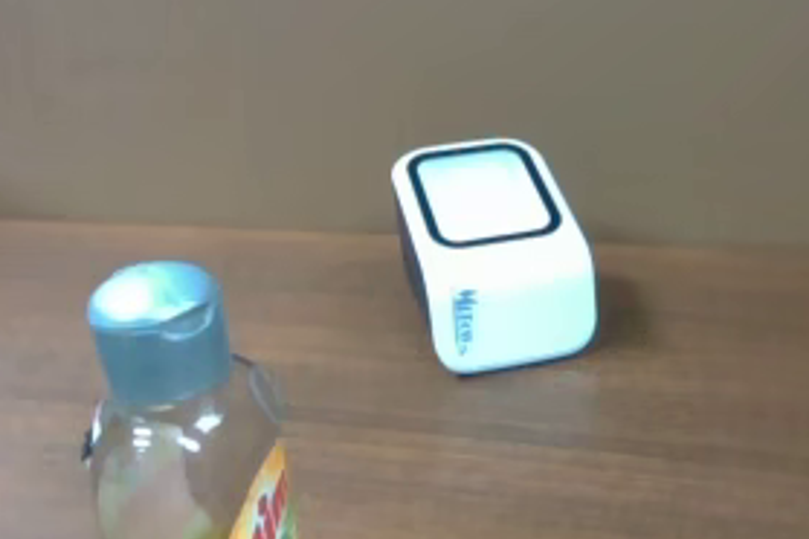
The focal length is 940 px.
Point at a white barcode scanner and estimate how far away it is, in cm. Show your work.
Pixel: (497, 253)
Endpoints: (408, 268), (585, 237)
Size in pixels = sqrt((585 - 408)^2 + (268 - 237)^2) = 180 px
Physical size ≈ 9.4 cm
Distance = focal length * physical size / size in pixels = 940 * 9.4 / 180 = 49.1 cm
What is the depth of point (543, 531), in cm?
38.4
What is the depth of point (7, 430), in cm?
46.9
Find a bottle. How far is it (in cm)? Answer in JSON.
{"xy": [189, 462], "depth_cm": 22.6}
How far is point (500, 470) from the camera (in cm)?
42.1
